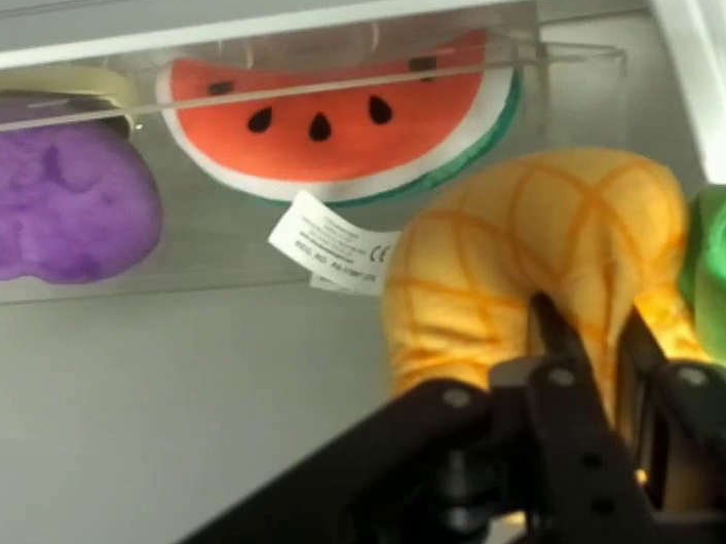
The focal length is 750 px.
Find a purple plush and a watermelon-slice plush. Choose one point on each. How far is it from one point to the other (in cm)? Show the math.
Purple plush: pixel (36, 197), depth ~ 26.0 cm
Watermelon-slice plush: pixel (334, 131), depth ~ 27.2 cm
Offset in the image plane ~ 10.4 cm
Depth offset = 27.2 - 26.0 = 1.2 cm
Distance = sqrt(offset in the image plane**2 + depth offset**2) = sqrt(10.4**2 + 1.2**2) = 10.5 cm
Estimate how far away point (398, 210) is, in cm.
27.5
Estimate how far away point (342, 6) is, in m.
0.198
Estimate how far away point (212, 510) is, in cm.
28.5
